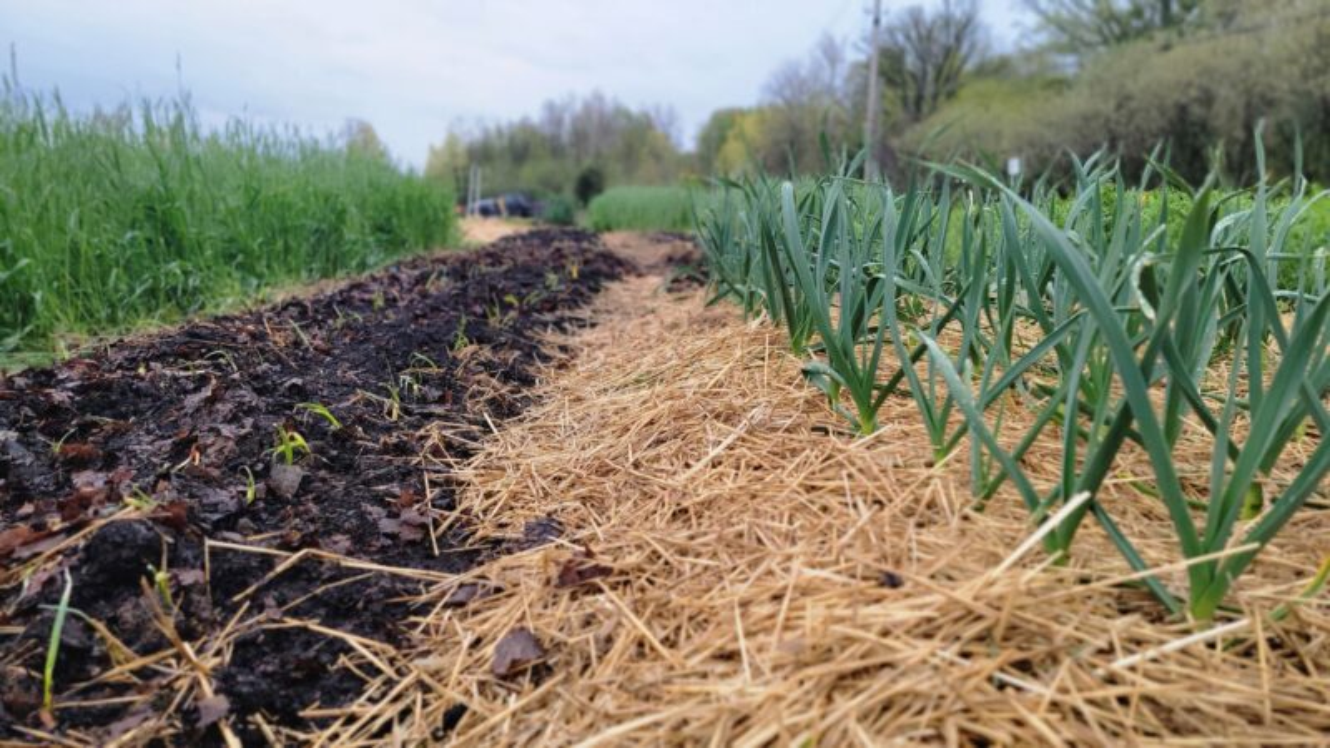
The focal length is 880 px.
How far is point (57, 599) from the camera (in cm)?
43.6
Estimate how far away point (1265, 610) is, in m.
0.417
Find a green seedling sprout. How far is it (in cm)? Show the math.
Pixel: (55, 645)
Edges: (44, 710), (67, 569)
Apparent size = √((67 - 44)² + (710 - 569)²) = 143 px
True size ≈ 7.0 cm
Depth = focal length × true size / apparent size = 880 × 7.0 / 143 = 43.1 cm
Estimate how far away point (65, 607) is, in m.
0.431
